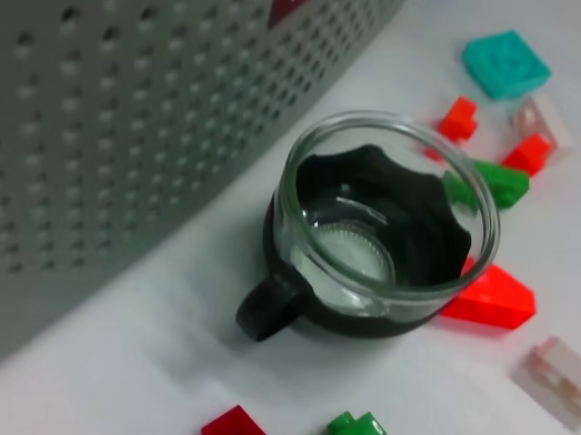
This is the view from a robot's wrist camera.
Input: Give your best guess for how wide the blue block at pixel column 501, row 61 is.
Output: about 0.035 metres
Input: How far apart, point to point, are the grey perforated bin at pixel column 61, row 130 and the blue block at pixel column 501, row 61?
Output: about 0.258 metres
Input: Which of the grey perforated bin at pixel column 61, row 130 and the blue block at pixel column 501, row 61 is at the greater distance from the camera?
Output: the blue block
